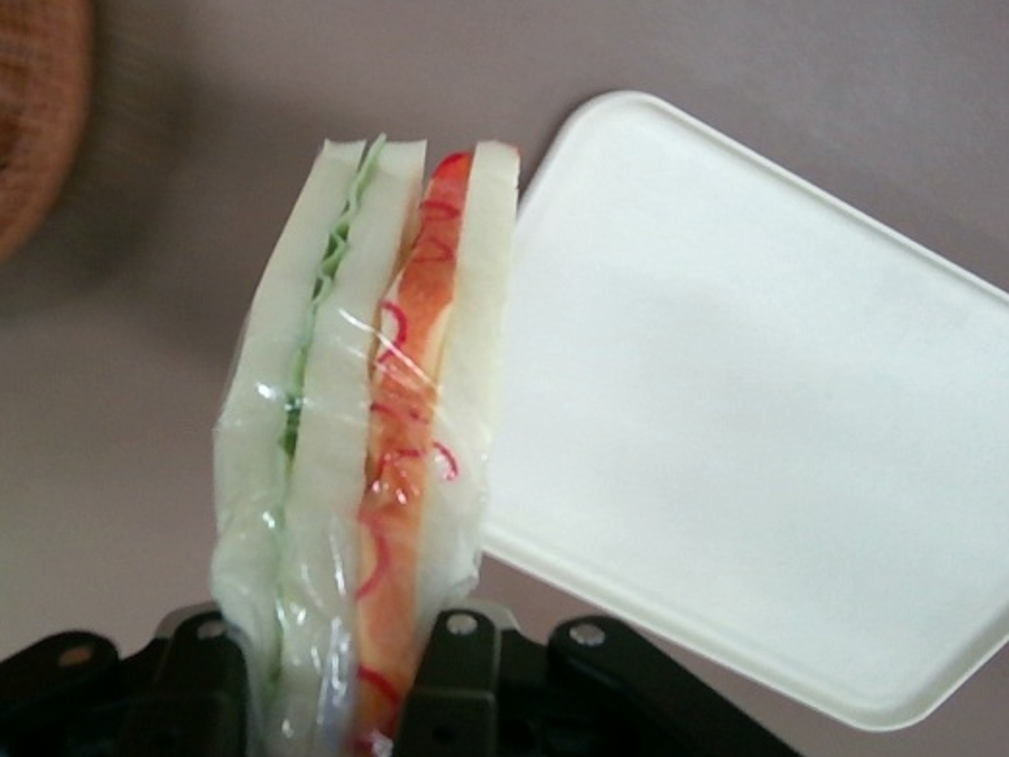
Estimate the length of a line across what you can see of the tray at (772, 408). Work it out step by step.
Physical size ≈ 27.3 cm
Opposite edges: (665, 638), (874, 220)
Size in pixels = √((874 − 665)² + (638 − 220)²) = 467 px
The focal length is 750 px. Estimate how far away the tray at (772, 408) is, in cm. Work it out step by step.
Depth = focal length × physical size ÷ size in pixels = 750 × 27.3 ÷ 467 = 43.8 cm
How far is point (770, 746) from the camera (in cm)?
8.9
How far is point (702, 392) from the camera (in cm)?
40.5
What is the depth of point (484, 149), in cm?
18.4
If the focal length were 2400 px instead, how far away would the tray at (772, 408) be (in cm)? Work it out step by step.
Depth = focal length × physical size ÷ size in pixels = 2400 × 27.3 ÷ 467 = 140.3 cm
